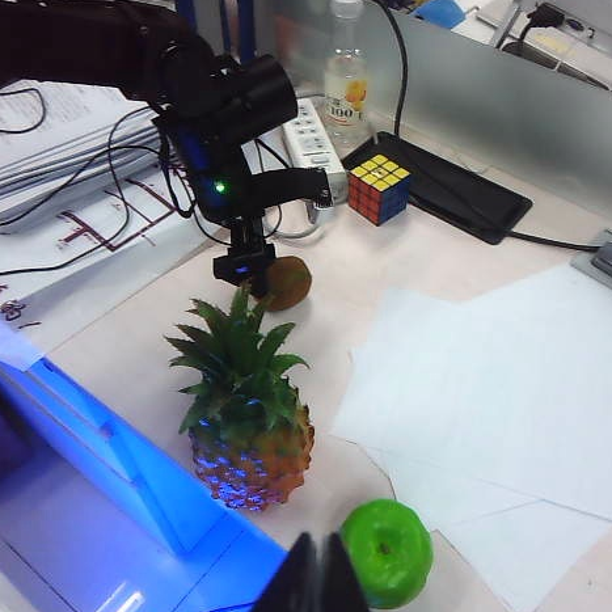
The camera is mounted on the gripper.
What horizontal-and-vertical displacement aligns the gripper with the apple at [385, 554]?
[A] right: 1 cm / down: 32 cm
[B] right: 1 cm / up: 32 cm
A
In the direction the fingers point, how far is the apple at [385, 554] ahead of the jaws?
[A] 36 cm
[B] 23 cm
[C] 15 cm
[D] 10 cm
B
